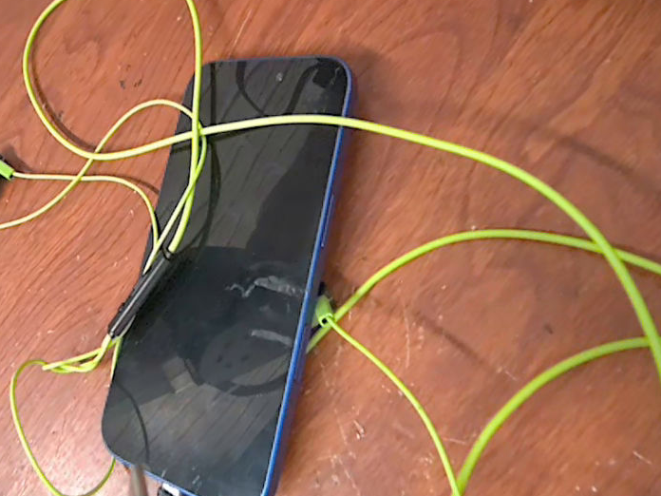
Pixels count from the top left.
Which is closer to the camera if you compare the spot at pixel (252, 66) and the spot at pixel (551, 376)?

the spot at pixel (551, 376)

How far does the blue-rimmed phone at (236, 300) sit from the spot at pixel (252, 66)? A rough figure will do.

approximately 0.08 metres

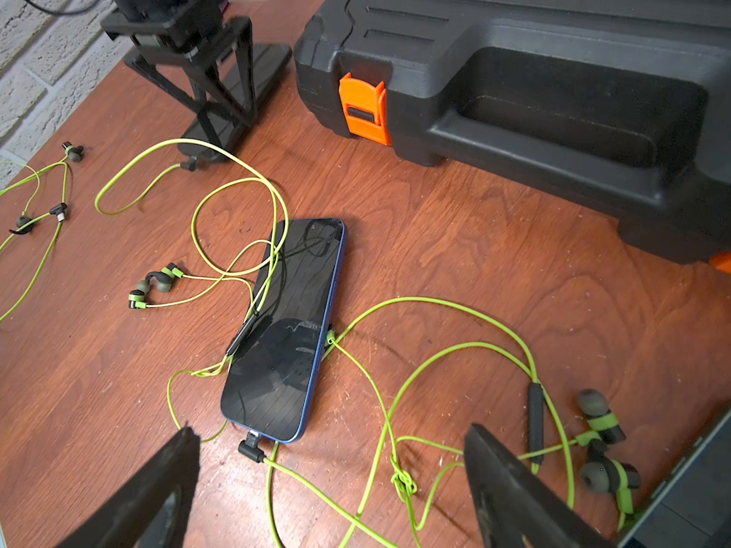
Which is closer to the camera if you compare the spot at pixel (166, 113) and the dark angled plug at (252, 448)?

the dark angled plug at (252, 448)

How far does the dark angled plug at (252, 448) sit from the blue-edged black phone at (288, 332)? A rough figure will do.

approximately 0.07 metres

